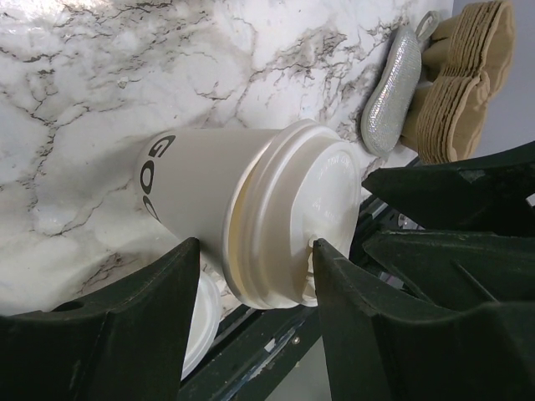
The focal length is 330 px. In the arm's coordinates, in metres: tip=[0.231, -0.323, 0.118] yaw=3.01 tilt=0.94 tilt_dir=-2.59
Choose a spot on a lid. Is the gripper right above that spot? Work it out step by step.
Lid: at (302, 198)
Where the gripper would land: (255, 245)
Gap right in the image ≈ 0.005 m
Gap up in the image ≈ 0.027 m
Image right, in the arm's axes = (cos(yaw), sin(yaw)) = (cos(3.01), sin(3.01)) = (-0.991, 0.131)
Image up, in the arm's axes = (-sin(yaw), cos(yaw)) = (-0.131, -0.991)
Move = gap right · image right + gap up · image up = 0.005 · (-0.991, 0.131) + 0.027 · (-0.131, -0.991) = (-0.008, -0.026) m
Target = tip + move = (0.231, -0.323) + (-0.008, -0.026) = (0.223, -0.349) m
Distance to move = √((-0.008)² + (-0.026)²) = 0.027 m
Lined up (within 0.02 m)? 0.027 ≥ 0.02, so no
